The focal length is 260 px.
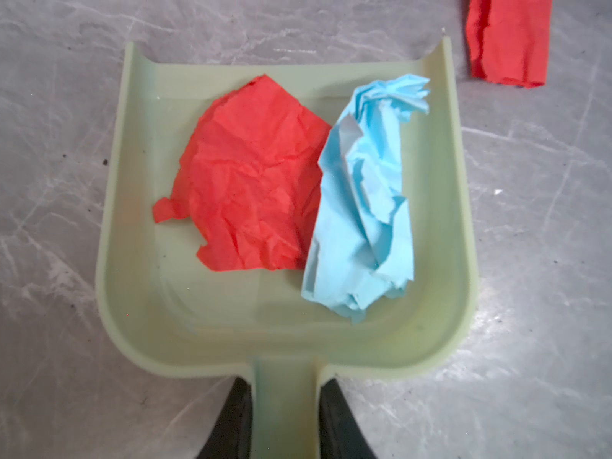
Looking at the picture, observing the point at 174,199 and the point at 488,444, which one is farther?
the point at 488,444

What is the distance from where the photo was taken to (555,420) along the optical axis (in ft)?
0.400

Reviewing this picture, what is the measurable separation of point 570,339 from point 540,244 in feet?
0.132

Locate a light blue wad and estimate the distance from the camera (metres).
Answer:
(360,207), 0.083 metres

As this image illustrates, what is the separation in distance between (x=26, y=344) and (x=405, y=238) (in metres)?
0.171

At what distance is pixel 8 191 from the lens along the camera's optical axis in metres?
0.109

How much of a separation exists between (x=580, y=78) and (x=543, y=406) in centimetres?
13.3

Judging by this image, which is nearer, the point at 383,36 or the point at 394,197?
the point at 394,197

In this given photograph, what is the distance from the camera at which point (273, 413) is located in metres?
0.075

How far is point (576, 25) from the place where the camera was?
0.119m

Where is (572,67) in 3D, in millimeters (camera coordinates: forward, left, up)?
(119, -114, 65)

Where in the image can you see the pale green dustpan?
(228, 313)

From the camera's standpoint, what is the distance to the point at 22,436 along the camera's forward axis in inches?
4.40

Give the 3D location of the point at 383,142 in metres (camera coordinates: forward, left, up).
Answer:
(0.087, -0.025, 0.027)

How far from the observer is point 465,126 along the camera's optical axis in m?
0.118

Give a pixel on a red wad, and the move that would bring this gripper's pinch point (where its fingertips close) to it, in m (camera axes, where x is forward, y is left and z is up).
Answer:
(253,178), offset (-0.003, 0.011, 0.066)

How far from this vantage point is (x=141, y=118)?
3.94 inches

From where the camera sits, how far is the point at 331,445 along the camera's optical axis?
0.227 feet
